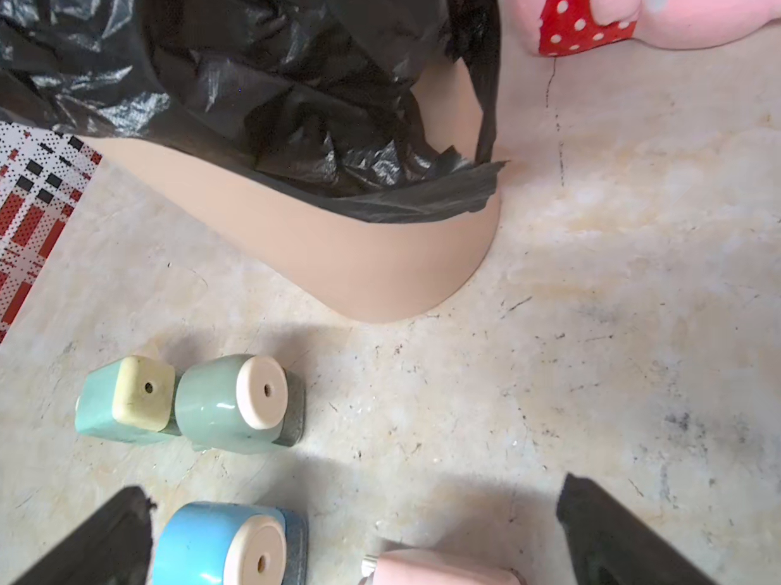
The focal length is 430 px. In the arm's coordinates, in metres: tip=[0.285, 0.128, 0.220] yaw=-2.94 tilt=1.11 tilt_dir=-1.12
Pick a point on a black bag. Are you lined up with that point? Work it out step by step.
Black bag: at (235, 33)
Where the gripper would land, going straight down: (511, 560)
Offset right in the picture ≈ -0.023 m
Offset up in the picture ≈ 0.130 m
Picture right, in the arm's axes = (cos(yaw), sin(yaw)) = (cos(-2.94), sin(-2.94)) = (-0.980, -0.200)
Picture up, in the arm's axes = (-sin(yaw), cos(yaw)) = (0.200, -0.980)
Move = offset right · picture right + offset up · picture up = -0.023 · (-0.980, -0.200) + 0.130 · (0.200, -0.980) = (0.049, -0.123) m
Goal = tip + move = (0.285, 0.128) + (0.049, -0.123) = (0.334, 0.005) m
Length of the move = √(0.049² + (-0.123)²) = 0.132 m
Lined up (within 0.02 m)? 0.132 ≥ 0.02, so no
